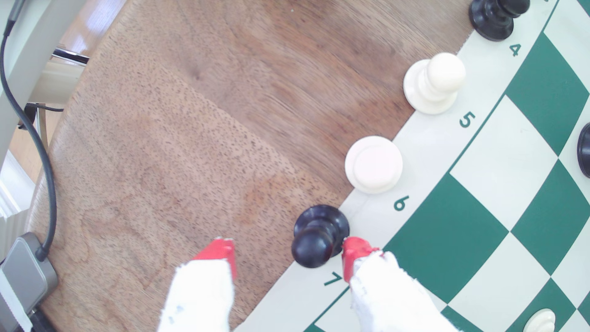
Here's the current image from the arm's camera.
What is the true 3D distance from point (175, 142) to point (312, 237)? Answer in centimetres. 6.0 cm.
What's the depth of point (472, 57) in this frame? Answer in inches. 4.6 in.
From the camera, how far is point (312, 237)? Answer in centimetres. 10.3 cm.
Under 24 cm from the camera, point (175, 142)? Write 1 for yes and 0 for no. 1
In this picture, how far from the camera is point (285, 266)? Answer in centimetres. 13.1 cm.
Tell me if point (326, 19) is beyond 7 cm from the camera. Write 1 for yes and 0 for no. 1
